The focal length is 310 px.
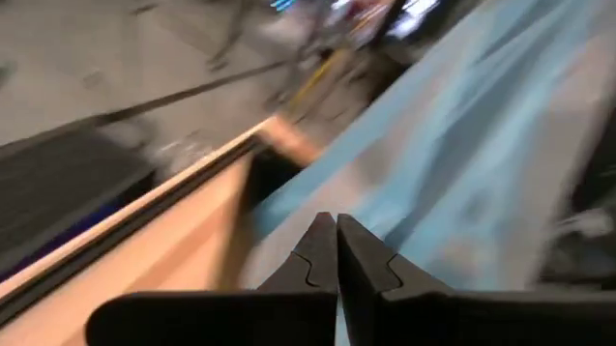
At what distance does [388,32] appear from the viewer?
90.4 cm

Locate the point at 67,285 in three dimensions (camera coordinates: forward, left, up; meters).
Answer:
(0.356, 0.276, -0.129)

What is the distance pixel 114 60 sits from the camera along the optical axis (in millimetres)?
2087

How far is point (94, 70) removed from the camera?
75.81 inches

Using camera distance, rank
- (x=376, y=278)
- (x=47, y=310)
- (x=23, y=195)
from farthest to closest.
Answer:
(x=23, y=195)
(x=47, y=310)
(x=376, y=278)

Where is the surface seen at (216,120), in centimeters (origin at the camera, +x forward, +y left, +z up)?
(209.2, 61.1, 35.1)

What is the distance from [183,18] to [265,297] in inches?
142.27

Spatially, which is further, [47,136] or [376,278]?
[47,136]

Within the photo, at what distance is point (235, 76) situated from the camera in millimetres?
2692

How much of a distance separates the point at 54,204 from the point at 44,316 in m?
0.38

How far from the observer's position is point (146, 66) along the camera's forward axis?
7.250 feet

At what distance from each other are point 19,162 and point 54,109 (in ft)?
3.81

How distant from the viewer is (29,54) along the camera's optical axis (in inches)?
69.68

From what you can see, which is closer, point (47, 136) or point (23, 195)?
point (23, 195)

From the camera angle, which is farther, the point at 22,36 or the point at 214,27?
the point at 214,27

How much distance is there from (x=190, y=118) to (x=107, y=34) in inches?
40.93

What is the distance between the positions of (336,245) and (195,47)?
10.024 ft

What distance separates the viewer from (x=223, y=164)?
2.013ft

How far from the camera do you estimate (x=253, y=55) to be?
3209 millimetres

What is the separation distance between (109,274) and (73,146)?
0.50 metres

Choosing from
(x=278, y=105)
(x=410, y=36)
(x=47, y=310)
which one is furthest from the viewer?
(x=278, y=105)

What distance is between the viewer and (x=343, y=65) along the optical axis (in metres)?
1.01

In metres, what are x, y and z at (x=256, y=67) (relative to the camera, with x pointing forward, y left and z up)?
(3.039, 0.495, 1.025)
